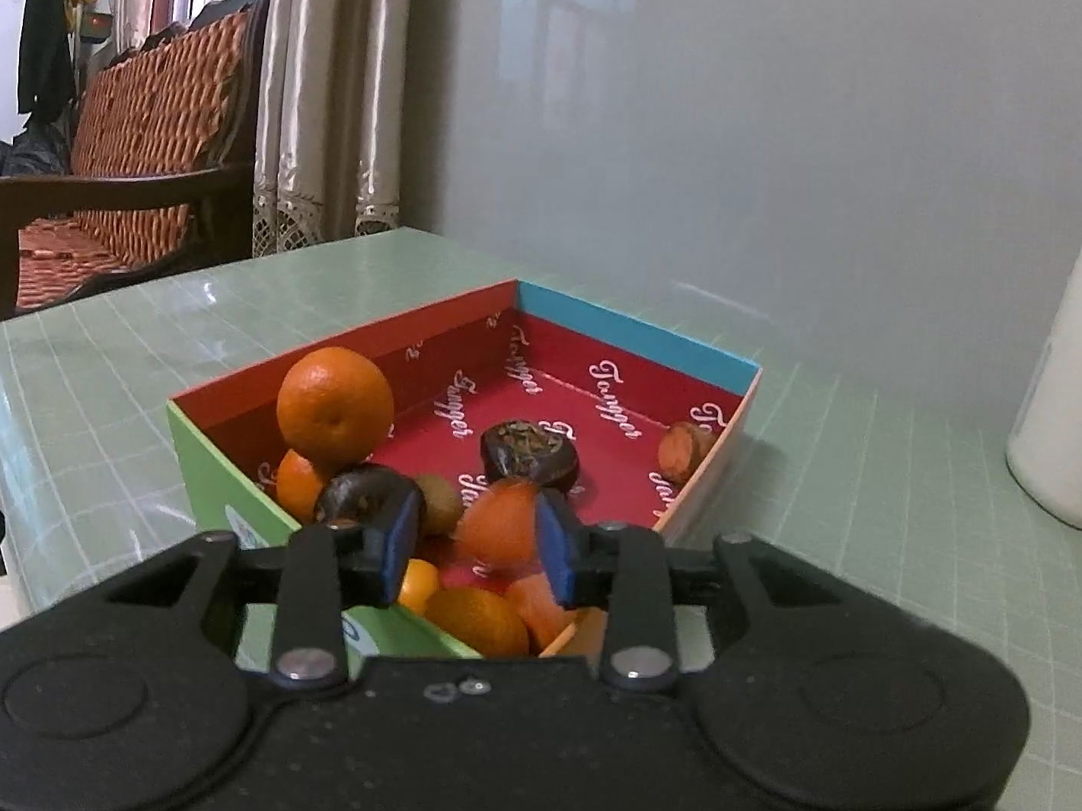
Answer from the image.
If I want a cropped picture showing the small orange fruit @ (335, 397) without the dark fruit @ (517, 449), should I cut from the left or right side?
A. right B. left
=> A
When swapping the tangerine @ (297, 483) and the dark fruit @ (517, 449), which object travels toward the right of the frame: the dark fruit @ (517, 449) or the tangerine @ (297, 483)?
A. the dark fruit B. the tangerine
=> B
